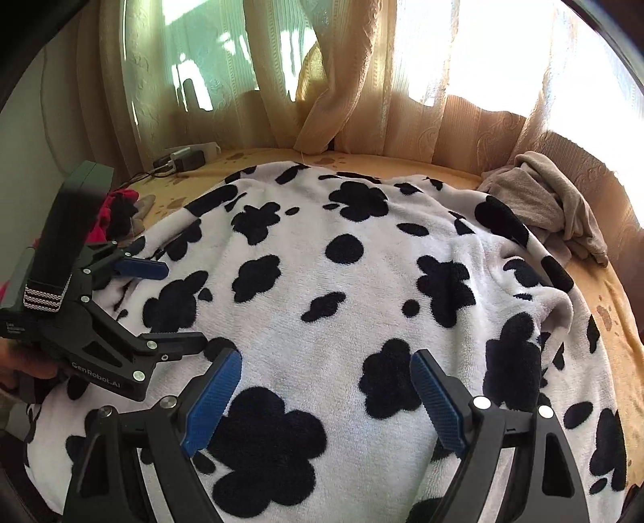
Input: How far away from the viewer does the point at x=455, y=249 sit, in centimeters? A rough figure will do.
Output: 22
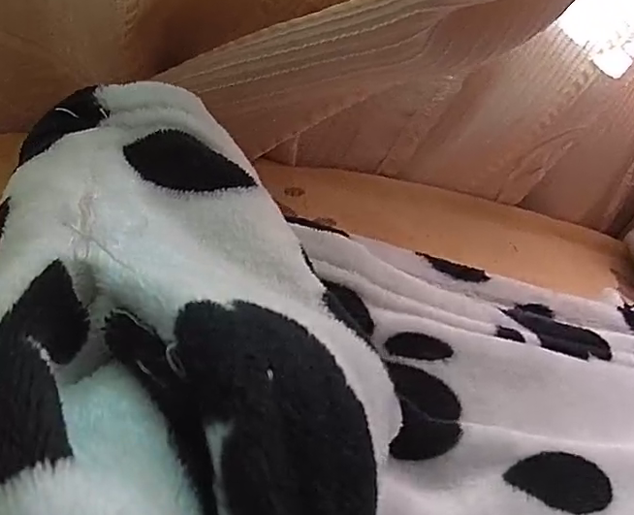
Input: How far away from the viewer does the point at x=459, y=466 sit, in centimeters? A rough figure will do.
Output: 14
